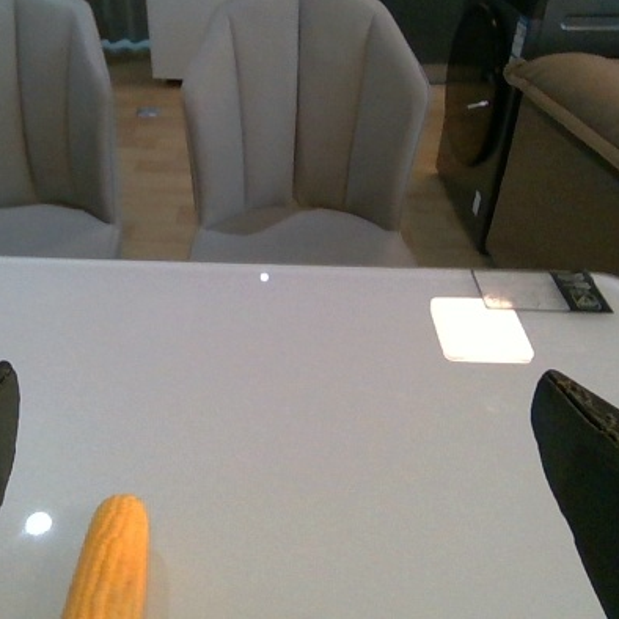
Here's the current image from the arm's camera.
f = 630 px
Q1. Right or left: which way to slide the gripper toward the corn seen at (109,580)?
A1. left

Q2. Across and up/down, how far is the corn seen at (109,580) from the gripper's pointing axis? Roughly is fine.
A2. 8 centimeters to the left, 29 centimeters down

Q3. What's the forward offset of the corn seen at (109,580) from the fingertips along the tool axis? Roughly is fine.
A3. around 15 centimeters

